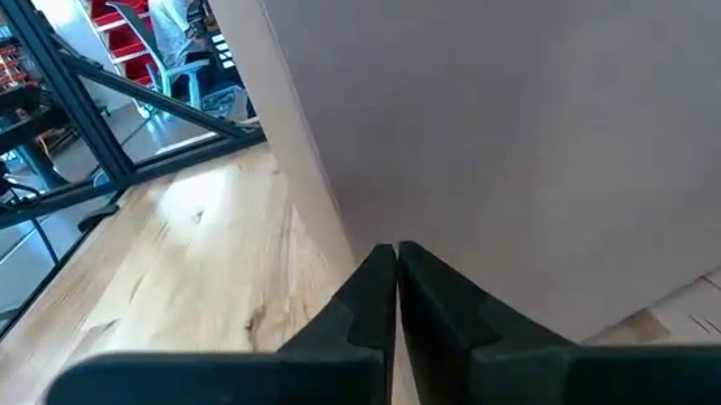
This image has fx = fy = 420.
1. Distance of the surface at 482,305 from camera < 1.2 in?
A. Yes
B. No
B.
2. Tell me how far it is between the surface at 81,197 and the surface at 255,237.
A. 18.2 in
B. 25.5 in
A.
3. From where this photo was taken, how far away is the surface at 475,291?
A. 3.0 in
B. 4.8 in
A.
4. What depth would a depth sensor at the camera report for the surface at 198,164?
A. 136.6 in
B. 29.2 in
C. 63.2 in
B.
